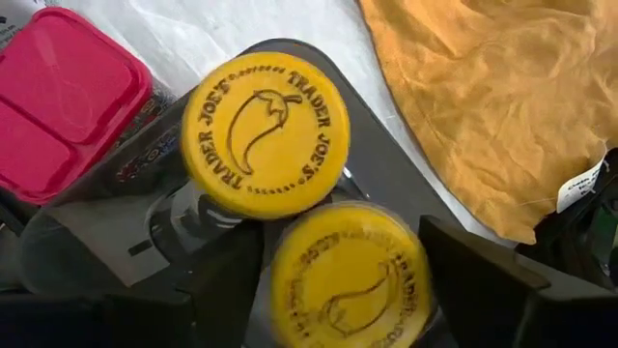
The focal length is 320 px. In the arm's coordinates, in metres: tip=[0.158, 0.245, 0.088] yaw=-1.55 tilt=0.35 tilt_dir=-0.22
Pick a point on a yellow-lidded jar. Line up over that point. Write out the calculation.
Yellow-lidded jar: at (351, 299)
Going straight down, the gripper lands at: (345, 228)
Offset right in the picture: about -0.003 m
Offset up in the picture: about -0.013 m
Picture right, in the arm's axes = (cos(yaw), sin(yaw)) = (cos(-1.55), sin(-1.55)) = (0.021, -1.000)
Picture up, in the arm's axes = (-sin(yaw), cos(yaw)) = (1.000, 0.021)
Move = offset right * picture right + offset up * picture up = -0.003 * (0.021, -1.000) + (-0.013) * (1.000, 0.021) = (-0.013, 0.003) m
New position = tip + move = (0.158, 0.245) + (-0.013, 0.003) = (0.145, 0.248) m
Distance to move = sqrt((-0.013)^2 + 0.003^2) = 0.013 m
Lined up to begin with (within 0.02 m)? 0.013 < 0.02, so yes
